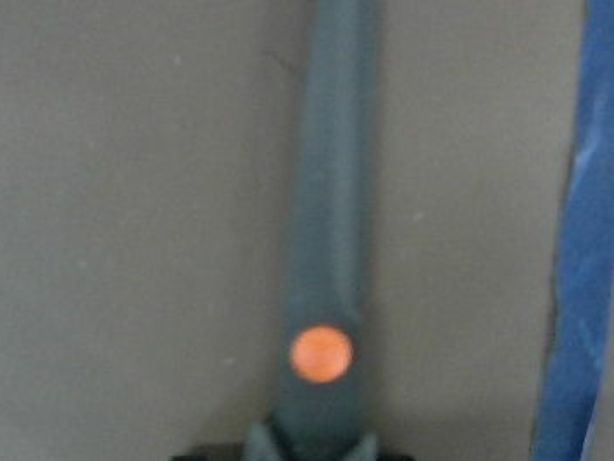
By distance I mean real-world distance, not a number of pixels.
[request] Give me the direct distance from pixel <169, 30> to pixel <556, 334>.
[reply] 3.5 inches
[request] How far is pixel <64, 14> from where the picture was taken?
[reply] 5.5 inches
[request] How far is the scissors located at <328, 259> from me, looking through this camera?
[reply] 5.7 inches
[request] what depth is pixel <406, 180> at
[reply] 5.7 inches
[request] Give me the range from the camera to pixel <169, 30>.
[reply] 5.5 inches
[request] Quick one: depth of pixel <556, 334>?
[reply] 5.9 inches
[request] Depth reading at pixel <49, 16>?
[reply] 5.5 inches
